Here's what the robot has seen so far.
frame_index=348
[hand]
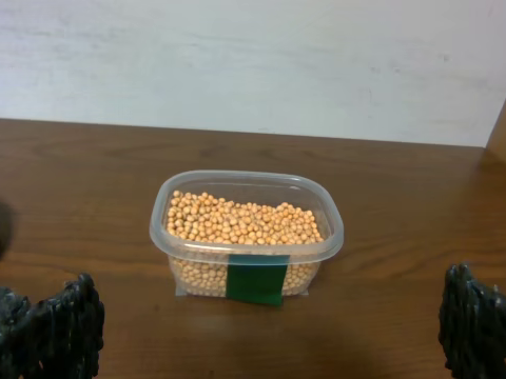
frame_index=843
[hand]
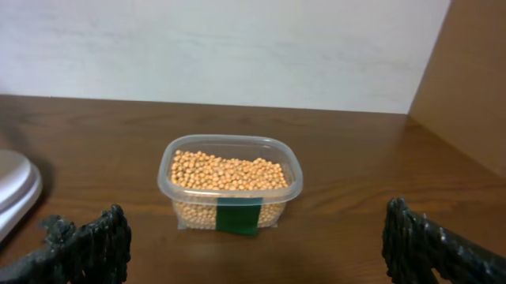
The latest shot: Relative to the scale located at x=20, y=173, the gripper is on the right.
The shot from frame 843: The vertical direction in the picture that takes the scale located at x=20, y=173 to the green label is down.
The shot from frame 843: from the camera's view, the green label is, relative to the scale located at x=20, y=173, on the right.
